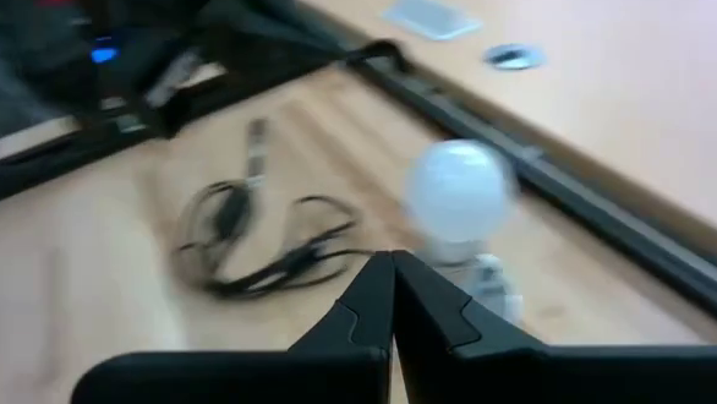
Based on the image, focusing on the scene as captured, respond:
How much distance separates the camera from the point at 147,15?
26.4cm

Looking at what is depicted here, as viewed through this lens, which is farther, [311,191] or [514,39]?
[514,39]

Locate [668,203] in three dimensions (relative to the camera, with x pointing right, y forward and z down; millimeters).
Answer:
(273, 344, 2)

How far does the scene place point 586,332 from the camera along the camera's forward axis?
0.28 meters

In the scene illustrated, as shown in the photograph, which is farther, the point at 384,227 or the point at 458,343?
the point at 384,227

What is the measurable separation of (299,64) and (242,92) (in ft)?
1.20

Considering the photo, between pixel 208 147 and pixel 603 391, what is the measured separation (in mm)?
539

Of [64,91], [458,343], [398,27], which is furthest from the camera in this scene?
[398,27]

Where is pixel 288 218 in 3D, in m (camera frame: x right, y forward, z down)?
(-0.072, 0.409, 0.017)

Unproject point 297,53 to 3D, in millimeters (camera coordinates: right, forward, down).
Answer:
(-39, 258, -96)

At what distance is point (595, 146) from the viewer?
1.335ft

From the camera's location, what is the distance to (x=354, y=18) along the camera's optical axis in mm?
735

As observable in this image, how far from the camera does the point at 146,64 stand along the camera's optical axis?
0.731ft

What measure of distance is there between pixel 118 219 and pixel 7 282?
113 mm

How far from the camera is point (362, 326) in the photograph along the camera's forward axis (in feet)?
0.22

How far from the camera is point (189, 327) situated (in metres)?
0.34

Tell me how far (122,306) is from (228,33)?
10.41 inches

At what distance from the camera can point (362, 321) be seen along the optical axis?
0.221 ft

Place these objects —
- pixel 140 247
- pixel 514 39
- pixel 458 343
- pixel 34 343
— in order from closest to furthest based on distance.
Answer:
pixel 458 343, pixel 34 343, pixel 140 247, pixel 514 39

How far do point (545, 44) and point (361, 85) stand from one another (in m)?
0.27

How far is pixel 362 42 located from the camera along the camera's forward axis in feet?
2.28

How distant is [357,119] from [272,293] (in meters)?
0.26
